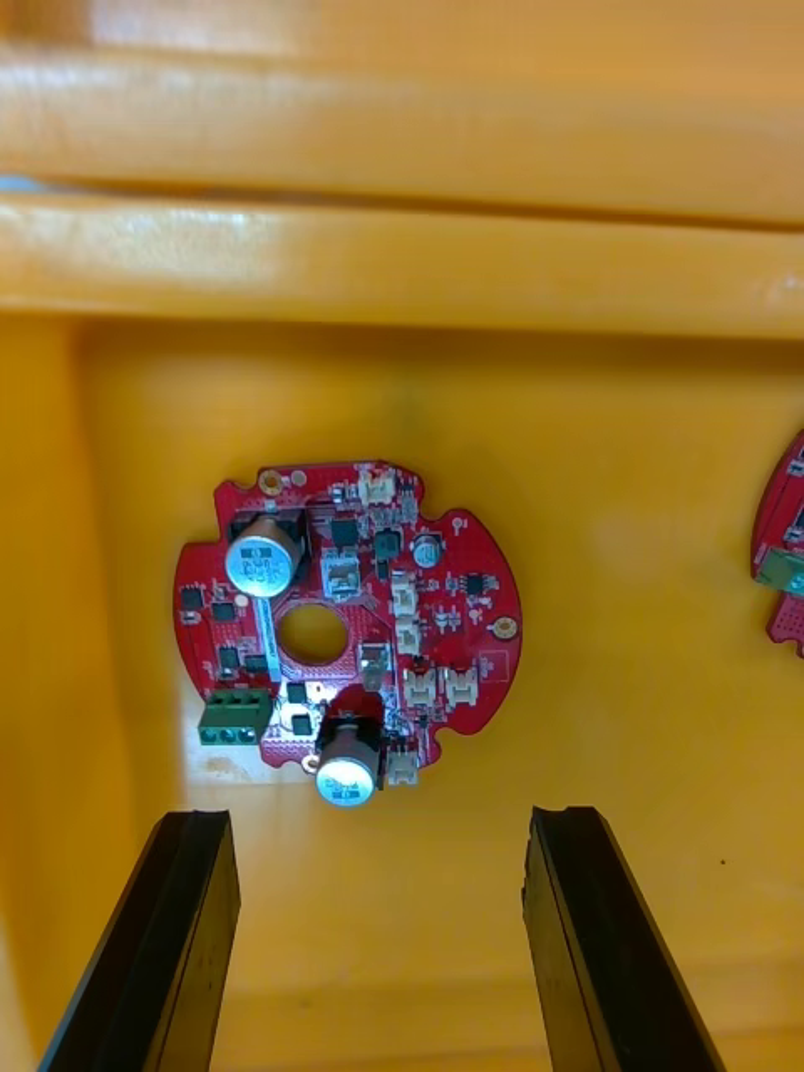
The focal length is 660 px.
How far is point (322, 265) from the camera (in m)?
0.09
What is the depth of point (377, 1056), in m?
0.24
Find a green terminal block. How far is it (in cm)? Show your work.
Pixel: (238, 716)
Edge pixels: (201, 717), (270, 717)
Apparent size = 270 - 201 = 69 px
Actual size: about 1.8 cm
Distance from the camera = focal length * actual size / apparent size = 660 * 1.8 / 69 = 17.2 cm
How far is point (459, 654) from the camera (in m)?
0.17
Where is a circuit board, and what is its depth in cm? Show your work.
Pixel: (439, 623)
Edge pixels: (176, 623), (520, 623)
Apparent size = 520 - 176 = 344 px
Actual size: about 8.9 cm
Distance from the camera = focal length * actual size / apparent size = 660 * 8.9 / 344 = 17.1 cm
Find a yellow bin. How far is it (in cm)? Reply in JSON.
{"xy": [587, 288], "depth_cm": 9.5}
